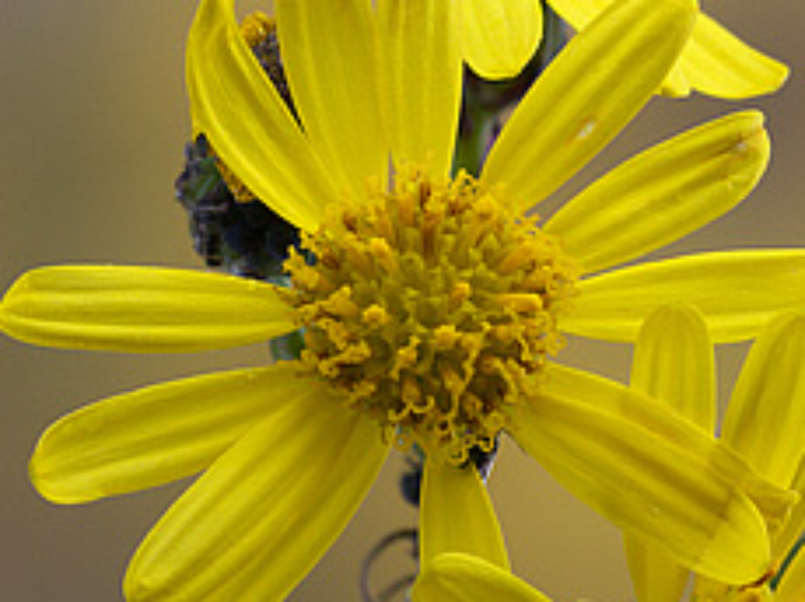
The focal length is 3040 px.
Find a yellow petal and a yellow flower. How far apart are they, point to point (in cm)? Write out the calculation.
Yellow petal: pixel (691, 400), depth ≈ 8.8 cm
Yellow flower: pixel (418, 295), depth ≈ 8.9 cm
Gap in the image plane ≈ 0.8 cm
Depth gap = 8.9 − 8.8 = 0.1 cm
Distance = √(gap in the image plane² + depth gap²) = √(0.8² + 0.1²) = 0.8 cm
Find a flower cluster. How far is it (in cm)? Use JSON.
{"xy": [460, 358], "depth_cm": 8.8}
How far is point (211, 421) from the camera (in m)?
0.09
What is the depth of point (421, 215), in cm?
8.9
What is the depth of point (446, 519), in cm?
9.0
